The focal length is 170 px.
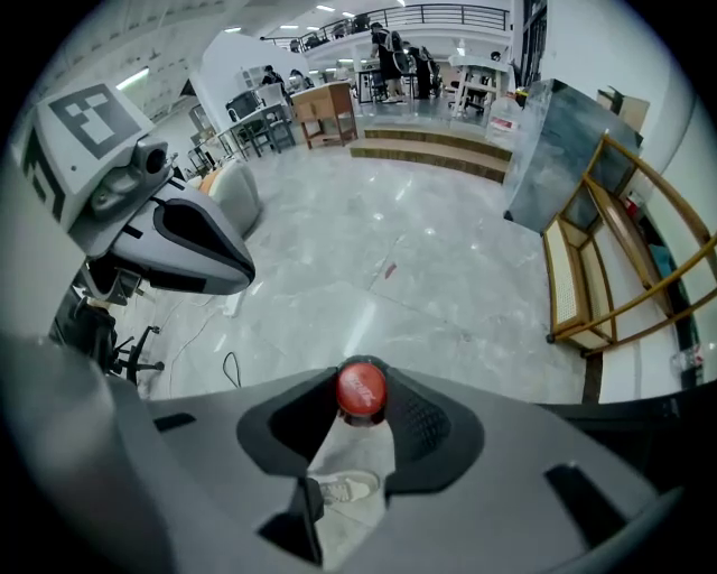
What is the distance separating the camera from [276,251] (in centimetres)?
97.3

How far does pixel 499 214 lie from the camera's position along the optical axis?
0.867m

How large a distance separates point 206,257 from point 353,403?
14.3 cm

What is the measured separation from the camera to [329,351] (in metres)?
0.629

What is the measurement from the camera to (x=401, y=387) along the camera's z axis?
8.7 centimetres

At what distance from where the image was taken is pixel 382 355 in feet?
1.940

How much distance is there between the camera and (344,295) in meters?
0.743

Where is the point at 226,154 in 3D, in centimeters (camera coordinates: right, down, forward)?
(-329.6, -329.1, 286.2)

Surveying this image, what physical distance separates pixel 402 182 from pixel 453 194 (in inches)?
15.38

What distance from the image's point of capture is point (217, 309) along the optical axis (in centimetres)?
82.4

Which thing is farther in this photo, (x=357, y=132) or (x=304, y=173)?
(x=357, y=132)

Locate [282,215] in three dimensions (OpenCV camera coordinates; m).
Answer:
(-0.600, -0.554, 1.182)

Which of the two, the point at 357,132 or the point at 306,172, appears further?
the point at 357,132

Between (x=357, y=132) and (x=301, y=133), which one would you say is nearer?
(x=357, y=132)

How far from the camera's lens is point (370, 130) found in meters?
1.534

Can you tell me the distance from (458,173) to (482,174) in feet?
0.678

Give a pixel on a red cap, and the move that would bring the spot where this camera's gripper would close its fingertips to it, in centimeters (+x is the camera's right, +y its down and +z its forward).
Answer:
(361, 390), offset (0.7, 1.2, -0.9)

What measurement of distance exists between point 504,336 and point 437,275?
38.0 cm
